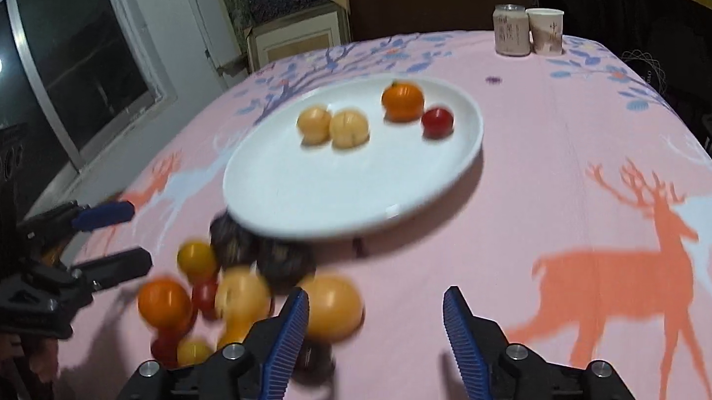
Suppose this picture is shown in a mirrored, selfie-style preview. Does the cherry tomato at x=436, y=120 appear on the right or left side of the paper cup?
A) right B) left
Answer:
A)
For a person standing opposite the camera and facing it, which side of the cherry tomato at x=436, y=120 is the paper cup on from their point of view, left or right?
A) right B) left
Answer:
B)
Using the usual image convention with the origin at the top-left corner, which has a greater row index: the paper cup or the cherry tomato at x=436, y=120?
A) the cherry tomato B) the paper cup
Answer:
A)
